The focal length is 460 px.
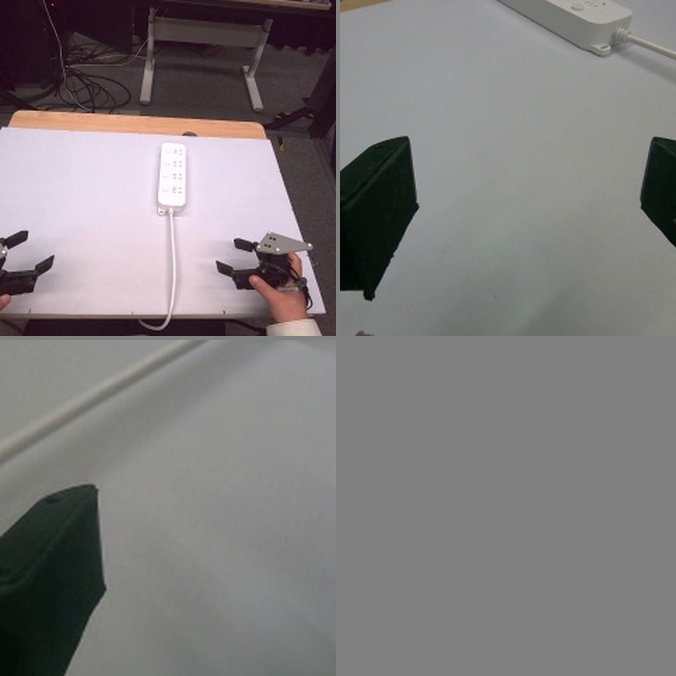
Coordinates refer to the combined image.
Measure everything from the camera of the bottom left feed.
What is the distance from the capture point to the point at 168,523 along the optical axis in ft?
0.545

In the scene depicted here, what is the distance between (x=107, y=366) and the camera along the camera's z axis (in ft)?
0.765

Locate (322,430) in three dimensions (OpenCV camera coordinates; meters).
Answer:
(0.061, -0.031, 0.178)

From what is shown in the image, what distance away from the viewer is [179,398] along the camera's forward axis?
0.678 feet

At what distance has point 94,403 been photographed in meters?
0.197

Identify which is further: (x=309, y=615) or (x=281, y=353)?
(x=281, y=353)

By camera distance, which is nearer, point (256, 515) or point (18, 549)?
point (18, 549)

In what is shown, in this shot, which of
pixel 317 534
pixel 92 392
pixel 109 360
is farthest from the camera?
pixel 109 360

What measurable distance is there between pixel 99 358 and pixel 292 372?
0.329 feet

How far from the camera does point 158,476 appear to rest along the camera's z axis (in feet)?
0.591

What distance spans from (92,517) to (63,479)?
104 mm

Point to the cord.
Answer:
(26, 440)

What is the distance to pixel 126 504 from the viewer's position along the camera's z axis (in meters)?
0.175

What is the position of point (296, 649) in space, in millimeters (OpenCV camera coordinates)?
(37, 40, 131)

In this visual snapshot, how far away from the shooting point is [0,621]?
0.222 ft

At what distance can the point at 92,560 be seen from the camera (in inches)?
3.63

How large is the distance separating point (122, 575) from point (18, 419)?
105 mm

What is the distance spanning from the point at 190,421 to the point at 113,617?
89 millimetres
